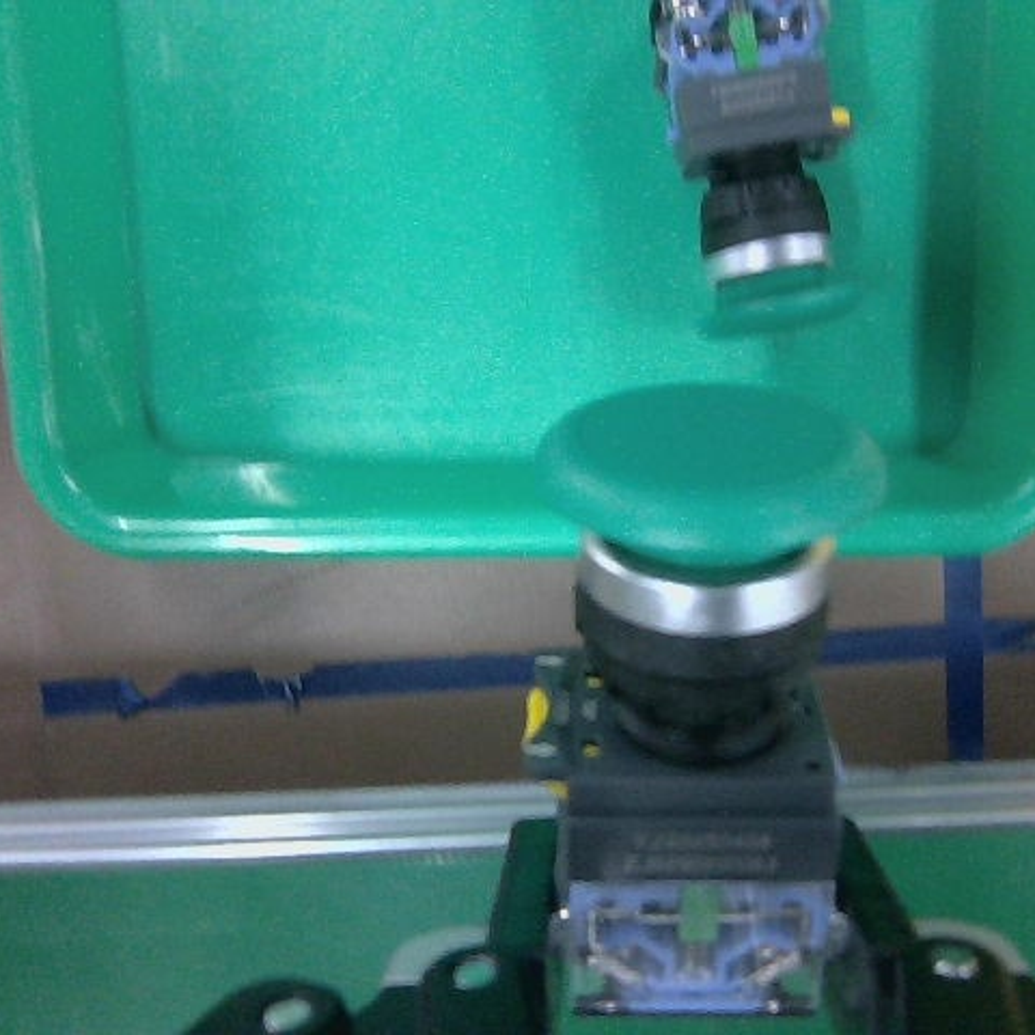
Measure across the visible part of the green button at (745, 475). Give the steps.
Physical size ≈ 4.1 cm
Endpoints: (537, 475), (887, 475)
Apparent size = 887 - 537 = 350 px
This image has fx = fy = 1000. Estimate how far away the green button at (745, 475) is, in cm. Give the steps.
Depth = focal length · physical size / apparent size = 1000 · 4.1 / 350 = 11.7 cm
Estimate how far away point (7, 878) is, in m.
0.21
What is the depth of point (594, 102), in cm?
24.4
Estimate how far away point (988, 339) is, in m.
0.25
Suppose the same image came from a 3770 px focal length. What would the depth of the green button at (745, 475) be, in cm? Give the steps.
Depth = focal length · physical size / apparent size = 3770 · 4.1 / 350 = 44.2 cm
